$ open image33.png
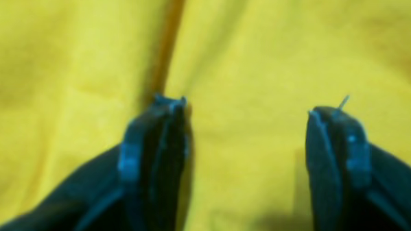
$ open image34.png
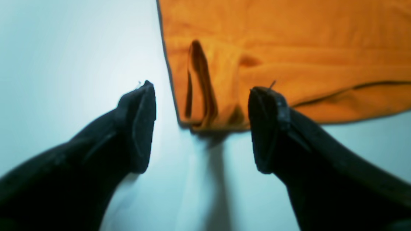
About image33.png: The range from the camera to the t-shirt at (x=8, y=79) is 0.13 m.
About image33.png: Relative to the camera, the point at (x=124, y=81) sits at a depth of 0.12 m.
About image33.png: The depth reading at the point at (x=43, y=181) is 0.12 m.
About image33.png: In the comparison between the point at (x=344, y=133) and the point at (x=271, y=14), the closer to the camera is the point at (x=344, y=133).
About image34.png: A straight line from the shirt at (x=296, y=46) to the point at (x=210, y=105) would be 0.13 m long.
